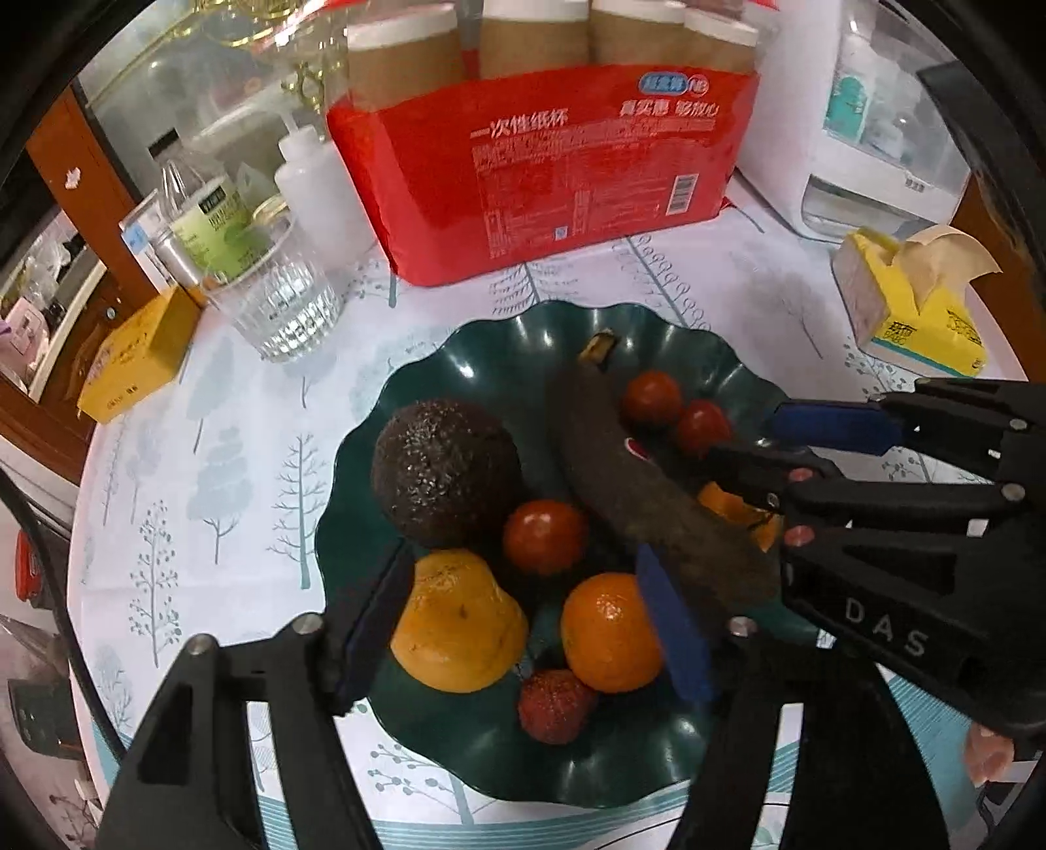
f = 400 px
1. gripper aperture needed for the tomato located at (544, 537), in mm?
Approximately 32 millimeters
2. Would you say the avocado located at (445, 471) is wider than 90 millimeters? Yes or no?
No
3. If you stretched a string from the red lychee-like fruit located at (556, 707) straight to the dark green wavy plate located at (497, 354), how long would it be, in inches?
Approximately 6.6 inches
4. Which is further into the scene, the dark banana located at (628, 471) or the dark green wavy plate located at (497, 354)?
The dark green wavy plate
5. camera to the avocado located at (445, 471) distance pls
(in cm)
Approximately 14.1 centimeters
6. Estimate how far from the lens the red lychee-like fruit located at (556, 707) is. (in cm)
Approximately 12.2 centimeters
